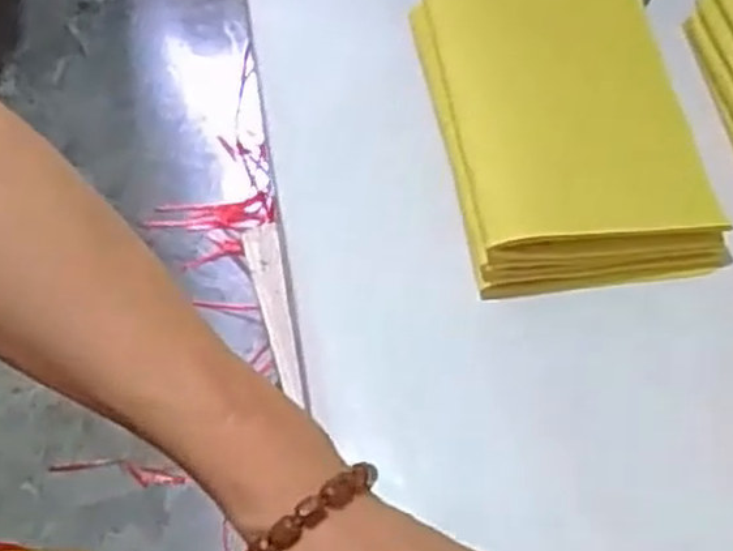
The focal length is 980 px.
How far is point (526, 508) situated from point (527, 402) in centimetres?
7.1

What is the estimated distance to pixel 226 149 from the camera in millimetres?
1629

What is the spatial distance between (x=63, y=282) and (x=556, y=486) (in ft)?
1.439

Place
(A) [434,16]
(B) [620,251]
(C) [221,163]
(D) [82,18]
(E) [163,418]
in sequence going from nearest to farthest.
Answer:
(E) [163,418] → (B) [620,251] → (A) [434,16] → (C) [221,163] → (D) [82,18]

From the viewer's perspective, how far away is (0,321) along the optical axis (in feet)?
1.031

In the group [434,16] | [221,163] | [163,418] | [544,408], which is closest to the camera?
[163,418]

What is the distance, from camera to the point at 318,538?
0.997 ft

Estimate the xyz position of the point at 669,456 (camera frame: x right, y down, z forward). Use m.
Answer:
(0.198, 0.118, 0.643)

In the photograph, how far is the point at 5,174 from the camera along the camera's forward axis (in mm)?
310

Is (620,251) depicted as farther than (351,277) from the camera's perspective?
No

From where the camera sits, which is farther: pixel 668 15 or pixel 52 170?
pixel 668 15

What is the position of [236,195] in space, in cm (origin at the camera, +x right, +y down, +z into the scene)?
(-21.7, -13.4, 164.6)

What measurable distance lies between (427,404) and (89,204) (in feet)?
1.343

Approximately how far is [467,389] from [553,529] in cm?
10.8

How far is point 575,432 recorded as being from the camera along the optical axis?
658 mm

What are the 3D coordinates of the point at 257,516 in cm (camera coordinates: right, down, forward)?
(-3.4, 7.5, 30.8)

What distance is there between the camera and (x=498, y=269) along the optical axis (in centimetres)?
43.4

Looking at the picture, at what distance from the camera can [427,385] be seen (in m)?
0.692

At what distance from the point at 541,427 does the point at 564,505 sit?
54 mm

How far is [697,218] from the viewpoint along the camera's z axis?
17.01 inches

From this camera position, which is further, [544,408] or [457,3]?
[544,408]

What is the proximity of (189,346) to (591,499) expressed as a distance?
0.411 meters

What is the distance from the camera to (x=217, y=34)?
5.819 ft
